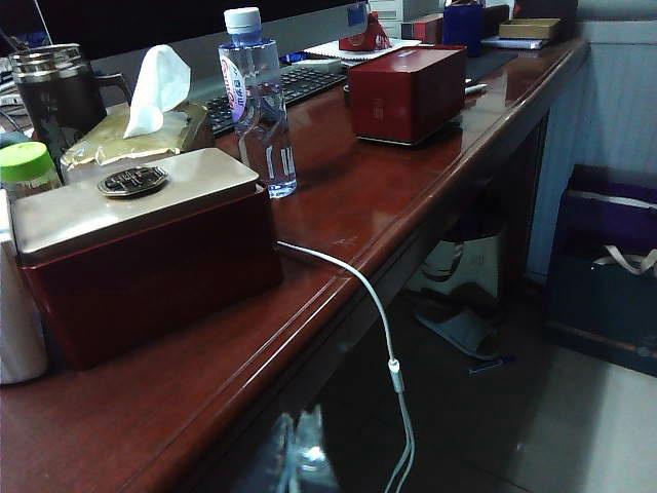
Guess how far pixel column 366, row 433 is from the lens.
Roughly 111.7 centimetres.

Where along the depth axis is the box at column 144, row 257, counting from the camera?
Roughly 30.0 centimetres.

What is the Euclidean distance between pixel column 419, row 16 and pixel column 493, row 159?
Roughly 76.0 centimetres.

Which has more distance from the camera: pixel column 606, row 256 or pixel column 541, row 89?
Pixel column 606, row 256.

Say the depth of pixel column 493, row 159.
Roughly 62.5 centimetres.

